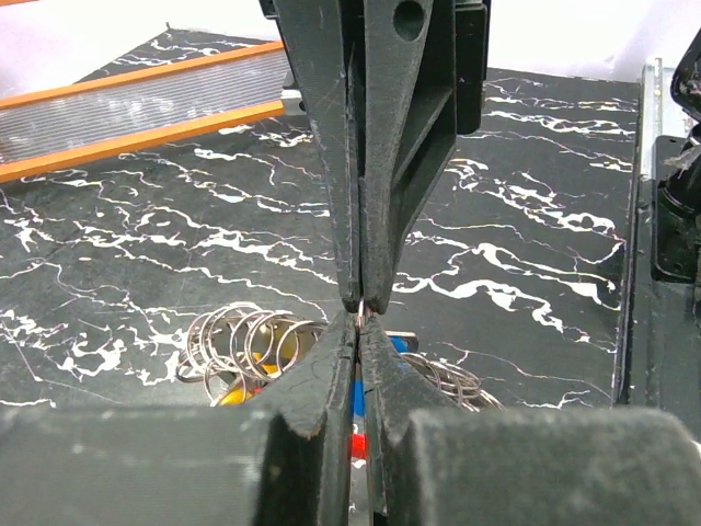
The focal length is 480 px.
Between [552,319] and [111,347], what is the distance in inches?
12.17

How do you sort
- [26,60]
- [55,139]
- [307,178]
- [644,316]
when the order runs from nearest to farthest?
[644,316] → [307,178] → [55,139] → [26,60]

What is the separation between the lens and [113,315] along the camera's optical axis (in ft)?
1.171

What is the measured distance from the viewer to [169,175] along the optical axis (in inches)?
18.88

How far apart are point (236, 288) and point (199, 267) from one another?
4.1 centimetres

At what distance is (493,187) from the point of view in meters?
0.430

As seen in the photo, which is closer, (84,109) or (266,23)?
(84,109)

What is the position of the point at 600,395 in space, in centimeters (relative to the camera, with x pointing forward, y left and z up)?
(28.2, -15.3, -8.0)

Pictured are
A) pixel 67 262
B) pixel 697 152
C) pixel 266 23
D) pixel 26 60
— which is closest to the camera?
pixel 697 152

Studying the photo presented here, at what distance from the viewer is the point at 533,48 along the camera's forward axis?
2.015ft

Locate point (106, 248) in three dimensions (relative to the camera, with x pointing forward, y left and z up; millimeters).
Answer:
(410, 208, 13)

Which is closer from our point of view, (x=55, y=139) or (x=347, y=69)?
(x=347, y=69)

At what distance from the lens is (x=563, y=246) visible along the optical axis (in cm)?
37.2

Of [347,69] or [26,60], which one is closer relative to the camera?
[347,69]

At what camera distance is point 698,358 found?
0.297 meters

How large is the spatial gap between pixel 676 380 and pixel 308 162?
0.358 meters

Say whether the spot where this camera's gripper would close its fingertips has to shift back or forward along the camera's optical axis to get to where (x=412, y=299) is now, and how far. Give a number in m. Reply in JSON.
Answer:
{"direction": "forward", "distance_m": 0.197}

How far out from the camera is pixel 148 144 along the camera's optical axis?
49.2 cm

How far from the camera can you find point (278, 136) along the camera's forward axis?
51.7 cm

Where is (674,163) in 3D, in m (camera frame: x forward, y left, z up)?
(0.370, -0.261, 0.080)

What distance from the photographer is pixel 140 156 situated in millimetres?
510

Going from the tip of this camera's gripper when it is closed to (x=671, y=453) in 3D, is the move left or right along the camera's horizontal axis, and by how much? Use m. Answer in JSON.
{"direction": "right", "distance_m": 0.019}

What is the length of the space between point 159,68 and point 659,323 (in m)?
0.617

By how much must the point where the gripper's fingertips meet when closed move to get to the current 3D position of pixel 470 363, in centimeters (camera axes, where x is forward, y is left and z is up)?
(15.6, -7.6, -4.6)

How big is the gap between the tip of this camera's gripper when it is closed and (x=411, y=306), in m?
0.197

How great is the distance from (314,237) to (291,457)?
1.180ft

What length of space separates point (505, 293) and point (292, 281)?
0.524 ft
